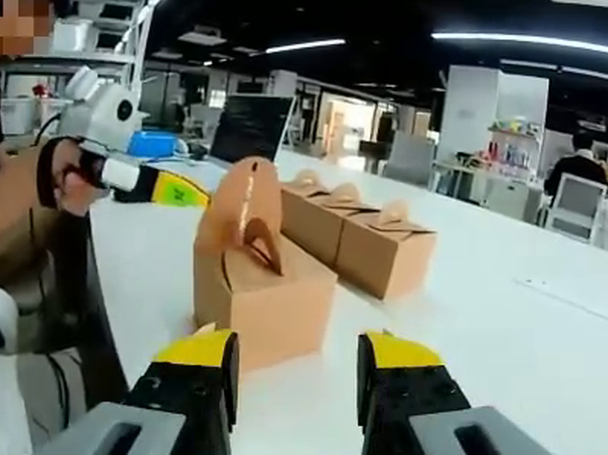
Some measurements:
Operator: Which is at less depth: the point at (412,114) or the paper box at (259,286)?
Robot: paper box at (259,286)
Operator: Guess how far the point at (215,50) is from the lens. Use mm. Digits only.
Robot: 5005
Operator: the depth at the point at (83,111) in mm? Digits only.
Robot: 240
